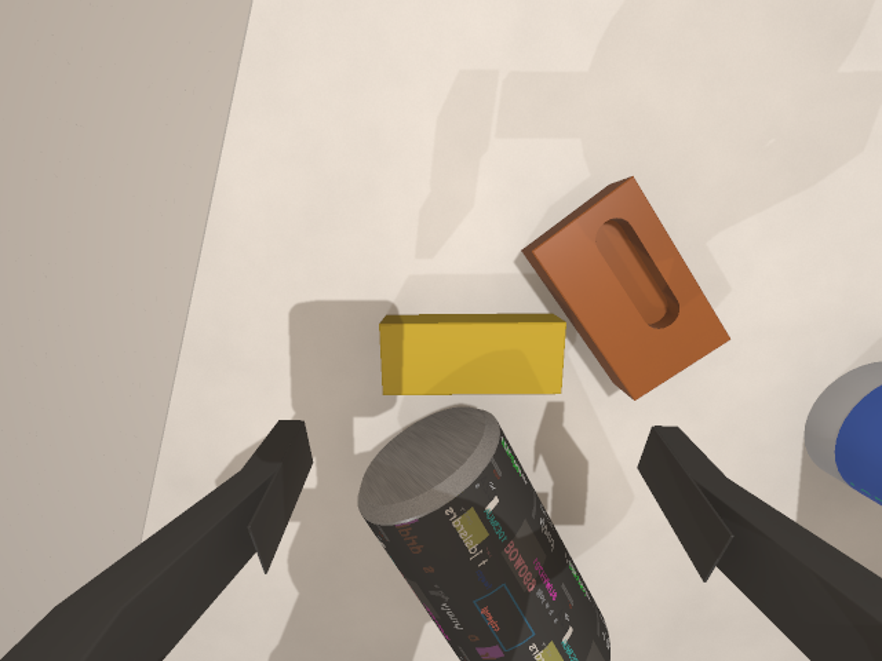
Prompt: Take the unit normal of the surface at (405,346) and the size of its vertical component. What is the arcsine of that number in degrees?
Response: 90°

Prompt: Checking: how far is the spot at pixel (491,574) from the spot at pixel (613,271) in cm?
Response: 12.7 cm

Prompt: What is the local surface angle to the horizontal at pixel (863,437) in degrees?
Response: 90°

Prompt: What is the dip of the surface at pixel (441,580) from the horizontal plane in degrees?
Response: 14°

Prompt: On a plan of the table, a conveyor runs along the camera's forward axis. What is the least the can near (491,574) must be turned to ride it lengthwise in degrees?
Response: 30°

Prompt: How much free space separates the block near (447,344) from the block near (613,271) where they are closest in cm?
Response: 0.5 cm

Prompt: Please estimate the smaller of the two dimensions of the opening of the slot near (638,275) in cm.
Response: 1.5 cm

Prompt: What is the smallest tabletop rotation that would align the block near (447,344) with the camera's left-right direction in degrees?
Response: 1°

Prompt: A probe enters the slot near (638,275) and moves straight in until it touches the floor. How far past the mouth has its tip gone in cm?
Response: 0.8 cm

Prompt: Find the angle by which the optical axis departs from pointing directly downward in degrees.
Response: 13°

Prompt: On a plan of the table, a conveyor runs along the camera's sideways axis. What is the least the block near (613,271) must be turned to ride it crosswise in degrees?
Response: 39°

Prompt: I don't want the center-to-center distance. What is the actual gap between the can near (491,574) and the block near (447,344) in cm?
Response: 0.7 cm

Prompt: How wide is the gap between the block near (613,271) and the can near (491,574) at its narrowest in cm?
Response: 5.2 cm

